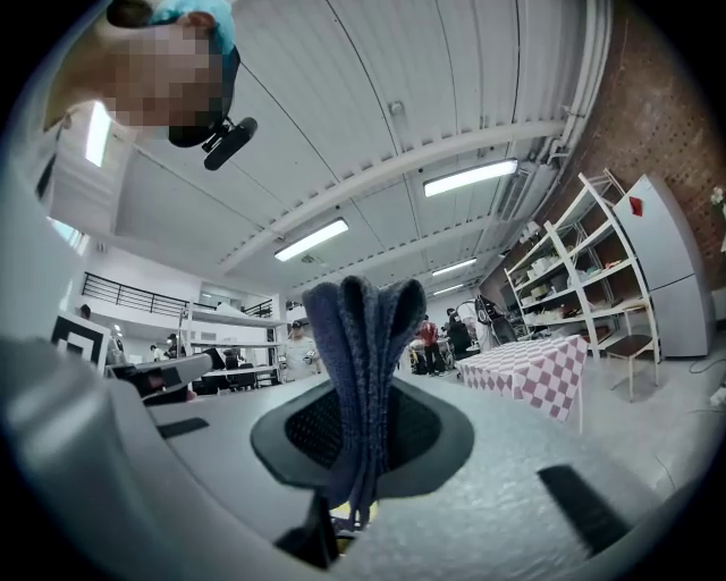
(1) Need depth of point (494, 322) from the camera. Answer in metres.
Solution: Looks like 1.94 metres.
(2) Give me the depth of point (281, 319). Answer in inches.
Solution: About 147 inches from the camera.
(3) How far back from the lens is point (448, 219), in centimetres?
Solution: The depth is 288 centimetres.
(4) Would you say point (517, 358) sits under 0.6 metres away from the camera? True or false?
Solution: False.
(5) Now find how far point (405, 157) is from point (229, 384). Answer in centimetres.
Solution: roughly 448 centimetres
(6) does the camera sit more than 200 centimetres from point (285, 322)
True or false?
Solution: True.
